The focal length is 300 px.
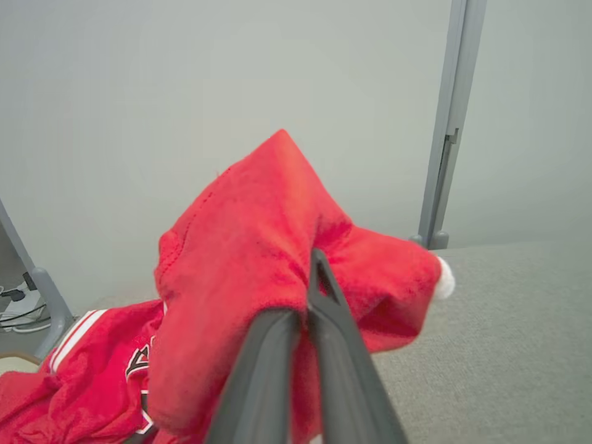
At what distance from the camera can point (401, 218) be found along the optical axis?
753 millimetres

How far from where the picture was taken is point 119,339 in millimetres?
290

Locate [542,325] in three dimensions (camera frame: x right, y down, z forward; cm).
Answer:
(26.9, 11.2, 30.6)

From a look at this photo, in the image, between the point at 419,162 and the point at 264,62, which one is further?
the point at 419,162

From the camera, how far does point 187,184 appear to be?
68.4 centimetres

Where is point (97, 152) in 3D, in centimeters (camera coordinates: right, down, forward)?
(-41.1, -14.3, 64.4)

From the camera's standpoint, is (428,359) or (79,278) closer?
(428,359)

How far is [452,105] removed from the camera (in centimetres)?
64.7

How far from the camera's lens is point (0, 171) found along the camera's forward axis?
2.123 ft

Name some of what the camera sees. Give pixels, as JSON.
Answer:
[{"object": "garment", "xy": [247, 258]}]

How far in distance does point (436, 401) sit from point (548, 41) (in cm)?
74.6

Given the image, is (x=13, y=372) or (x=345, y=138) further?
(x=345, y=138)

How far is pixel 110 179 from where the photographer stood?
66.9 cm

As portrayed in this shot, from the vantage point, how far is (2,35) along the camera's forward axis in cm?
54.1

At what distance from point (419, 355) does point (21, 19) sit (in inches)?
31.98

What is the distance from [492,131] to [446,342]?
57.9 cm

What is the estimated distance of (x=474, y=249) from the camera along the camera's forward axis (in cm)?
47.7

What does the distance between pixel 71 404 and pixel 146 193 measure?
529 mm
